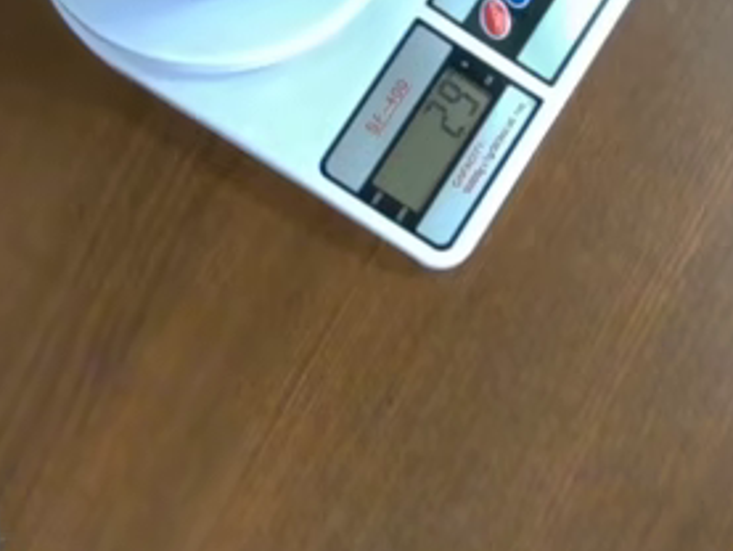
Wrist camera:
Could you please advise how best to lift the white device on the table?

Hold its base and keep it level.

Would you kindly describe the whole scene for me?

A white digital scale sits at the top of the view on a brown wooden surface. Part of its round platform is visible, along with a small screen and some coloured buttons. The rest of the wooden surface in view is empty.

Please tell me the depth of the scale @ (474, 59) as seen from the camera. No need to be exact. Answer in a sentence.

The scale @ (474, 59) has a depth from the camera of 31 cm.

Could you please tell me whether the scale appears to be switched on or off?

The scale is switched on, as digits are showing on its screen.

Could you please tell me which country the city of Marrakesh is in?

Morocco

